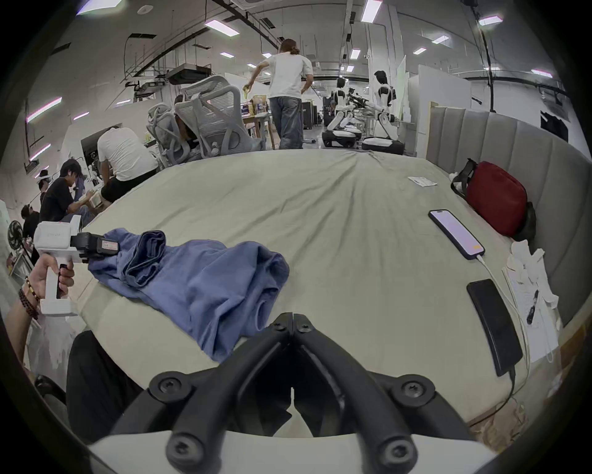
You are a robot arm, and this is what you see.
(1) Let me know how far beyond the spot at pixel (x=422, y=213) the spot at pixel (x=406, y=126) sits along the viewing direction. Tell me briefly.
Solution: About 82.4 in further away.
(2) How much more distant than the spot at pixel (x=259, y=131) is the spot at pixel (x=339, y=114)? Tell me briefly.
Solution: Something like 62.7 in.
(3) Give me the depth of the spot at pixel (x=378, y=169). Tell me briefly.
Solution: 23.8 in or so.
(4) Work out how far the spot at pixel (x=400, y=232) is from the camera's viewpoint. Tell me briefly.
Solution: Approximately 11.9 in.
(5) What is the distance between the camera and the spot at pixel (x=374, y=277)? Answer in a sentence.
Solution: I'd say 9.1 in.
